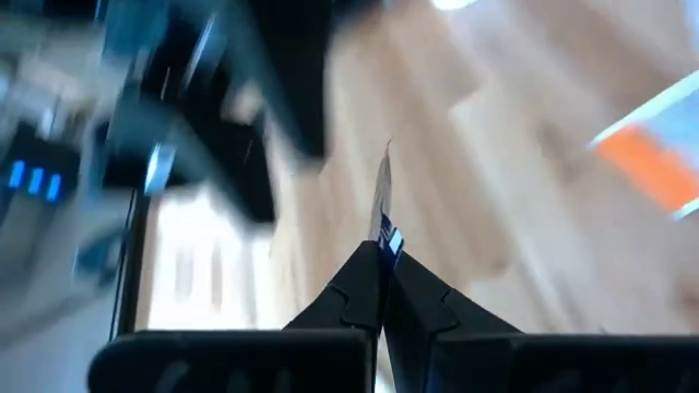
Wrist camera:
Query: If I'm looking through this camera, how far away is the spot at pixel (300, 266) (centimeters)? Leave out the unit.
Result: 32.0
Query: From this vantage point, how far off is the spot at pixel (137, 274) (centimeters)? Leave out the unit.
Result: 44.2
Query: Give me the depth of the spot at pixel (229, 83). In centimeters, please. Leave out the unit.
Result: 15.6
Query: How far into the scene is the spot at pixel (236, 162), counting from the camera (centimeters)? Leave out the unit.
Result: 13.1
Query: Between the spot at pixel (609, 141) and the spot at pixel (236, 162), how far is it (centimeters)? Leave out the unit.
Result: 23.3
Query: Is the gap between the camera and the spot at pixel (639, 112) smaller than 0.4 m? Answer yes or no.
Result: Yes
